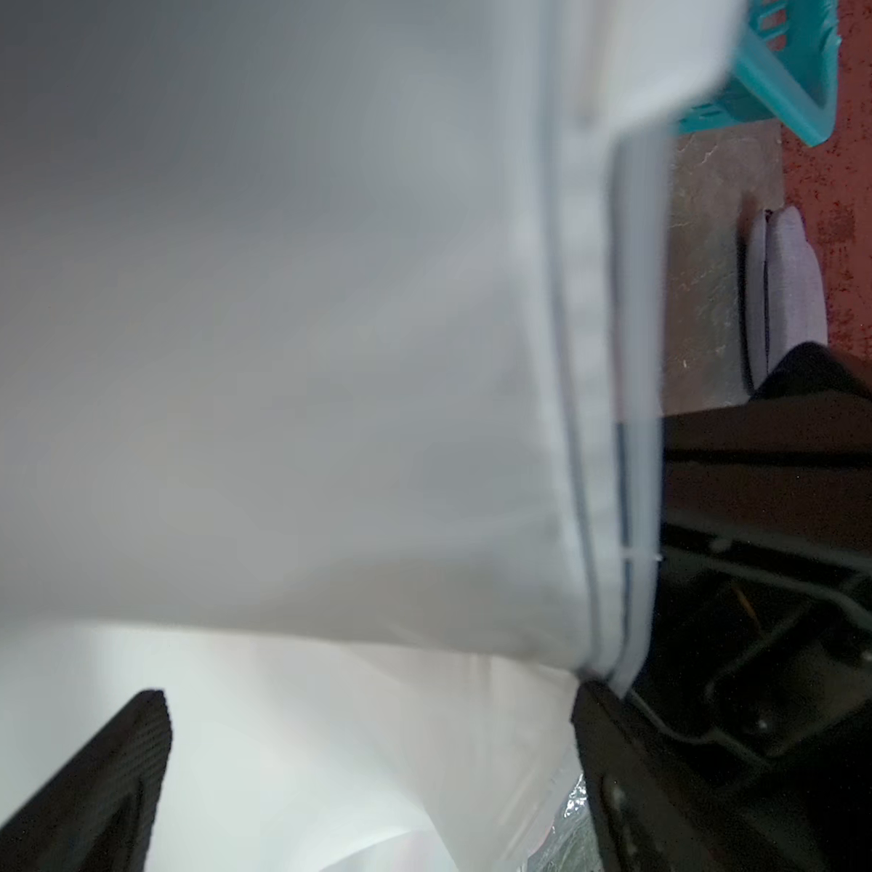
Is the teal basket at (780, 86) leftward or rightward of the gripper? right
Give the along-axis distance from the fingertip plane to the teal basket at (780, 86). 0.143 meters
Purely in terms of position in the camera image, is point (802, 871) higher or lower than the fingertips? lower
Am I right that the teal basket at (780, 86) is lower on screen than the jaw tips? no
